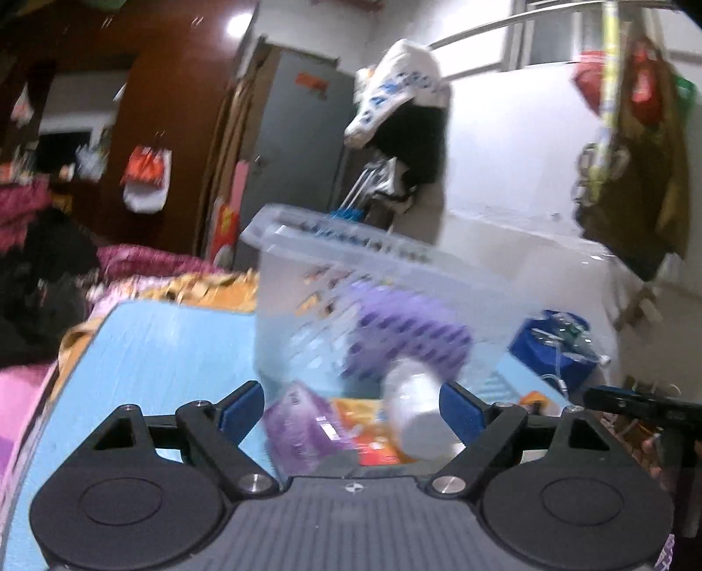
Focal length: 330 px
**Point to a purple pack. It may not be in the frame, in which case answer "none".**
<303, 422>

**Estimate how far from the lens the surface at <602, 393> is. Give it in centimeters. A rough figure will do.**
22 centimeters

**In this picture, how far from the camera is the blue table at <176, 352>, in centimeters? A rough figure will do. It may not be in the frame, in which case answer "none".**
27 centimeters

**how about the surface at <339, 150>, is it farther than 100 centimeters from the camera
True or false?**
true

